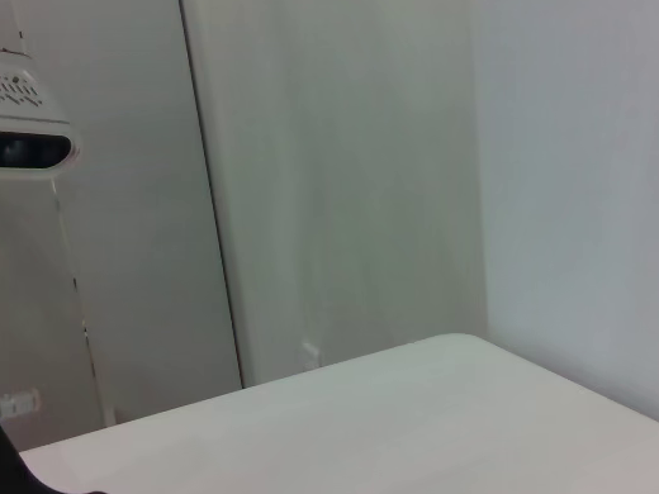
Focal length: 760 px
<question>Which of the point at 442,375 and the point at 181,373 is at the greater distance from the camera?</question>
<answer>the point at 181,373</answer>
<question>Checking: how far is the point at 638,37 from the point at 181,373? No need to be exact.</question>
<answer>186 cm</answer>
<question>Estimate, in the real 3D scene, the distance from the point at 442,375 to the point at 230,318. No need to be exact.</question>
<answer>157 cm</answer>
<question>What's the depth of the point at 304,270 in this frame? No need to be exact.</question>
<answer>163 cm</answer>
<question>Depth reading at the point at 51,302? No need to be exact.</question>
<answer>204 cm</answer>
<question>Please determine how far apart the point at 51,302 and the point at 226,5 are. No need to be exact.</question>
<answer>91 cm</answer>
<question>What's the z-distance of the point at 638,37 from the camera? No need to be exact.</question>
<answer>51 cm</answer>
